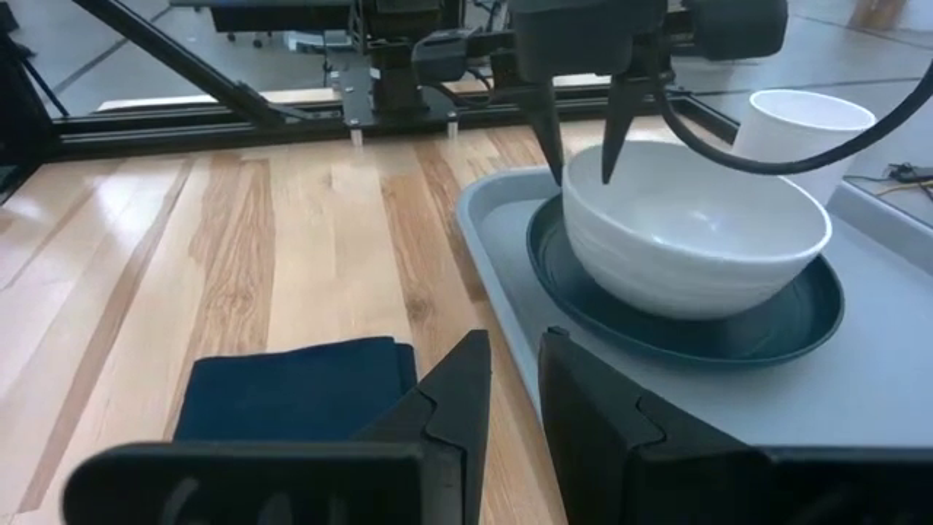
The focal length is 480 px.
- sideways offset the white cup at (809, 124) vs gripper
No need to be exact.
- 25 cm to the right
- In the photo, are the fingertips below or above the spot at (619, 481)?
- above
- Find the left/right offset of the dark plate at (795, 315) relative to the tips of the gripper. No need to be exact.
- 19 cm to the right
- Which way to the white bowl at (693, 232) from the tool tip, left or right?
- right
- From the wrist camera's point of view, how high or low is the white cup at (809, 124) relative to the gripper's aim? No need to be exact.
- 3 cm up
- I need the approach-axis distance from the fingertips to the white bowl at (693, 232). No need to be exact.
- 23 cm
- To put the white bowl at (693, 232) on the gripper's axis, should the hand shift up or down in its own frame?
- down
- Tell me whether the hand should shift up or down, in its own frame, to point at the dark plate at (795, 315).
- down
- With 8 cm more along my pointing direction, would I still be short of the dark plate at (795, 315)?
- yes
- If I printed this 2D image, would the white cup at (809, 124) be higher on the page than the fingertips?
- yes
